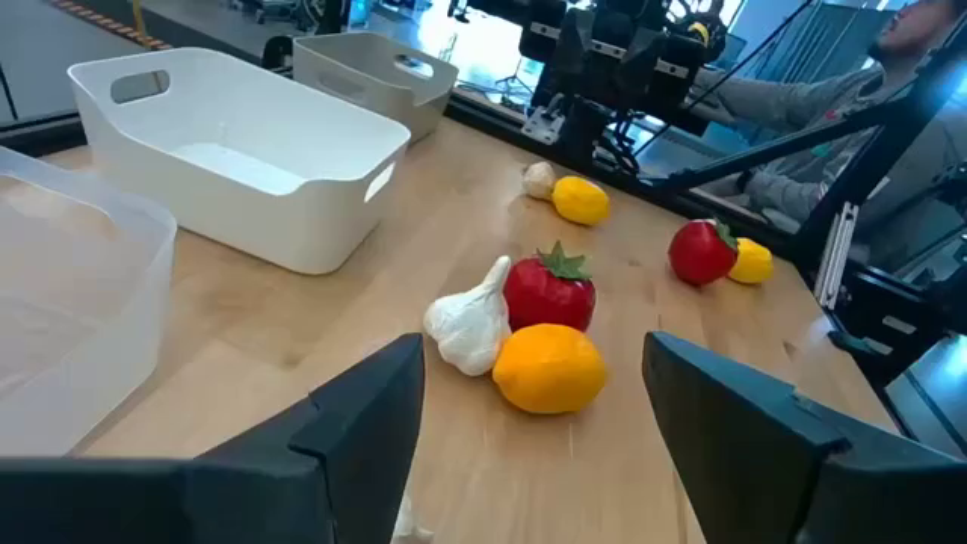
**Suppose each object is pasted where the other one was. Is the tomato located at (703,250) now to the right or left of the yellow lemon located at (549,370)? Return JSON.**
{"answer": "left"}

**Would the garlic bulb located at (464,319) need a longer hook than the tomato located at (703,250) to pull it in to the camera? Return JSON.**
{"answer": "no"}

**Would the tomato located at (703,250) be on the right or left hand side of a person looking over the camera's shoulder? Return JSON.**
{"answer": "right"}

